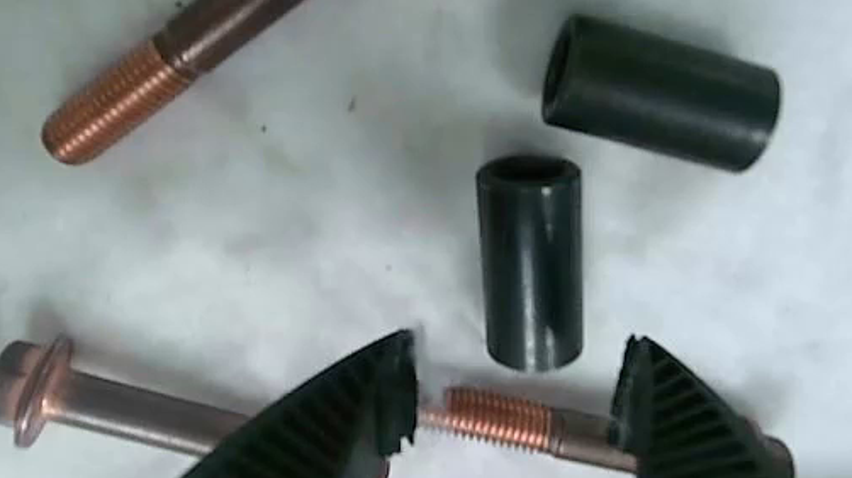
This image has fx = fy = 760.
Q1. What's the distance to the bolt from the camera position? Measure in centimetres.
A1. 14.7 cm

Q2. how long is the black sleeve actually, not in the image
Measure in centimetres.
A2. 3.8 cm

Q3. What gripper opening do I need for the black sleeve? Measure in centimetres.
A3. 1.7 cm

Q4. The black sleeve seen at (530, 261) from the bolt seen at (487, 419), distance? Measure in centimetres.
A4. 3.7 cm

